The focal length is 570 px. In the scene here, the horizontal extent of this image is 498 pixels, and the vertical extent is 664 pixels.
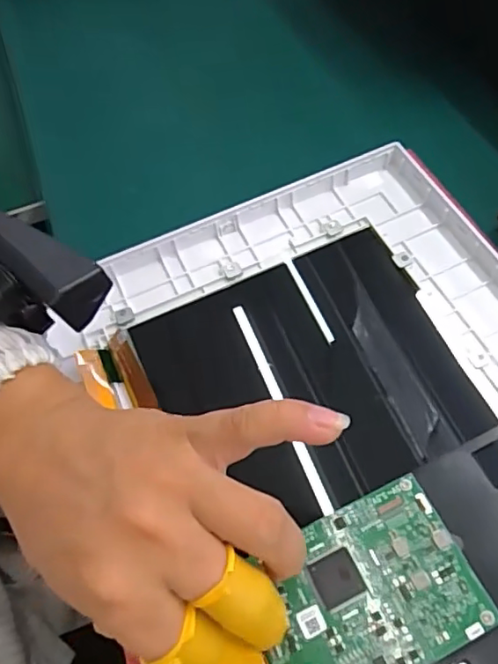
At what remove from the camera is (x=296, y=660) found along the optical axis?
0.795ft

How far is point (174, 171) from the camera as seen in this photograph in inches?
34.75

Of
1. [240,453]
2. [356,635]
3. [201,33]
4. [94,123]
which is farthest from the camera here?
[94,123]

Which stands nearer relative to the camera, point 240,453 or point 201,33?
point 240,453

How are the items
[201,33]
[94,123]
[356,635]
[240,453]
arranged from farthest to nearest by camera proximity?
1. [94,123]
2. [201,33]
3. [356,635]
4. [240,453]

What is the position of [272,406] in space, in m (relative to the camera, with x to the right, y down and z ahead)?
(0.009, 0.027, 0.212)

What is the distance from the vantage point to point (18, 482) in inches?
9.07

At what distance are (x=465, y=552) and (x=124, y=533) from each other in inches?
6.13

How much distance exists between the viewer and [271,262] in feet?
1.16

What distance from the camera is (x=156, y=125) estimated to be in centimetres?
82.9

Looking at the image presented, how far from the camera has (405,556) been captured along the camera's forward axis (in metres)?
0.26

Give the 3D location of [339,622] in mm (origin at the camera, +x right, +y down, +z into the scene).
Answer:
(39, 123, 248)

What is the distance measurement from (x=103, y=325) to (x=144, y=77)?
53.9cm

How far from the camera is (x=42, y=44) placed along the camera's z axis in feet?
2.47

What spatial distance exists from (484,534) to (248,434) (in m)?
0.13

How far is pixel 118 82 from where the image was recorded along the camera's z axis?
782mm

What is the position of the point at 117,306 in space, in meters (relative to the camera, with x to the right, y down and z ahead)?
(-0.078, -0.016, 0.349)

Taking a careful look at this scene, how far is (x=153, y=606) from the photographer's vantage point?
0.645 ft

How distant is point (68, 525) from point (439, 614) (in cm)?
15.8

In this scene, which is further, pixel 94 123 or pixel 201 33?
pixel 94 123
